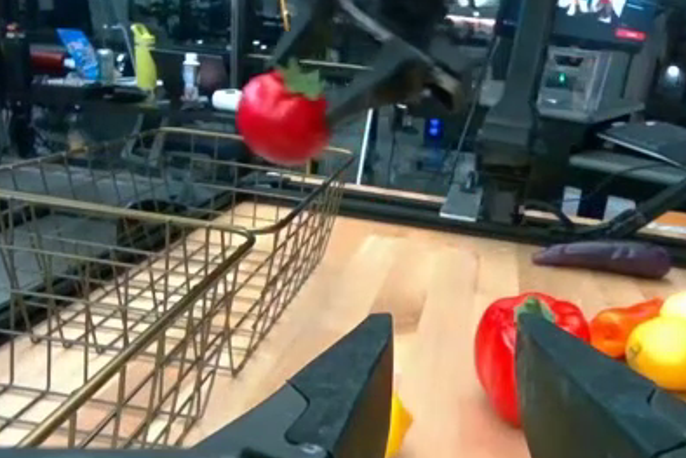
### Forward gap along the gripper's pointing direction between gripper tips and the red pepper @ (497, 331)? In cm, please.
23.6 cm

### Is the red pepper @ (497, 331) left or right of the gripper, and by how much? In cm, please.
Right 4.9 cm

